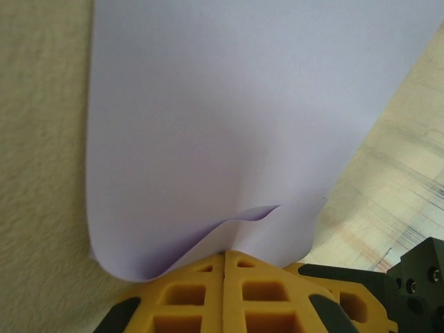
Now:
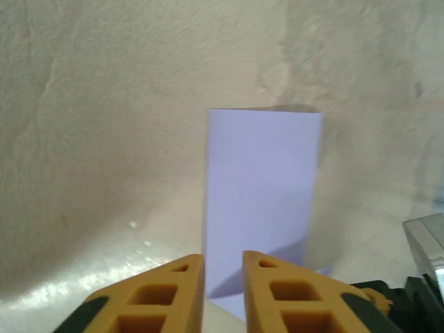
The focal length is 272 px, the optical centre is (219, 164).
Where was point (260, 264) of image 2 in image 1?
on the gripper
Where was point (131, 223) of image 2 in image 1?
out of view
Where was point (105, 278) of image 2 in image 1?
out of view
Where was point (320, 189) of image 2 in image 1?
[412, 79]
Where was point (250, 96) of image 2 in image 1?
out of view
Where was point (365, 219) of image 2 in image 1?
[417, 159]
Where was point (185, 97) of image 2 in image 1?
out of view
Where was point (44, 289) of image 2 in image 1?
out of view
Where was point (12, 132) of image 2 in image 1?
out of view
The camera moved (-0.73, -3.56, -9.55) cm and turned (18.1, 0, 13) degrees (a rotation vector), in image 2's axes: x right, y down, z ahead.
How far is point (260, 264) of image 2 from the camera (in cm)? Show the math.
Same point in image 1: it moves with the camera, so can't triangulate
Depth ≈ 8.1 cm
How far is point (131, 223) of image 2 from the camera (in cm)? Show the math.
Same point in image 1: out of view, so can't triangulate
Depth ≈ 10.7 cm
